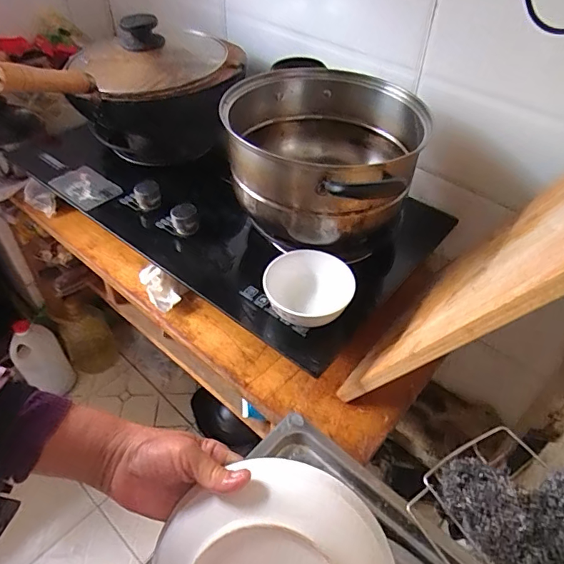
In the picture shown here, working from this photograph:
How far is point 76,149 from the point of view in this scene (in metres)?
1.01

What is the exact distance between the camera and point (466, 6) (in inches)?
23.17

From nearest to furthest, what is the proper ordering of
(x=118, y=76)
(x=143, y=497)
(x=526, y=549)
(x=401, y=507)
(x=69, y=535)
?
(x=526, y=549) < (x=143, y=497) < (x=401, y=507) < (x=118, y=76) < (x=69, y=535)

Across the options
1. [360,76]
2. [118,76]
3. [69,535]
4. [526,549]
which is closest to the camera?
[526,549]

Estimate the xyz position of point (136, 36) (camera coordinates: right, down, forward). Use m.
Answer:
(-0.228, -0.386, 0.710)

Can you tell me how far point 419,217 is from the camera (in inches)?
30.65

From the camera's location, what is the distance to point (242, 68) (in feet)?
2.44

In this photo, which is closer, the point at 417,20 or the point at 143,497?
the point at 143,497

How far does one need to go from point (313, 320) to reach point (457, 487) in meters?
0.23

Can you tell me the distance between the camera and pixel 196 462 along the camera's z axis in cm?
37.4

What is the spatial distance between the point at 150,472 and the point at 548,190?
558 mm

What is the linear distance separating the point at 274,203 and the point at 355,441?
1.050 feet

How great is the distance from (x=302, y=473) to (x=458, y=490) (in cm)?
12.4

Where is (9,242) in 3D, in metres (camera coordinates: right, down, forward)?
(-0.728, -0.108, 1.249)

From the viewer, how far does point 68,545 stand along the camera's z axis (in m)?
1.12

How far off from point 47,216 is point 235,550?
0.71 m

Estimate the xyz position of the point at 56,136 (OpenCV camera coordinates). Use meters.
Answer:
(-0.493, -0.319, 1.004)

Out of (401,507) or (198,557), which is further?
(401,507)

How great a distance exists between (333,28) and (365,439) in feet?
2.53

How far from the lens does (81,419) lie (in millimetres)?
387

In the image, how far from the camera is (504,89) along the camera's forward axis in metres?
0.59

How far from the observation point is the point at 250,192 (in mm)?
569

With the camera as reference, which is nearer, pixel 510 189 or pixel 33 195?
pixel 510 189
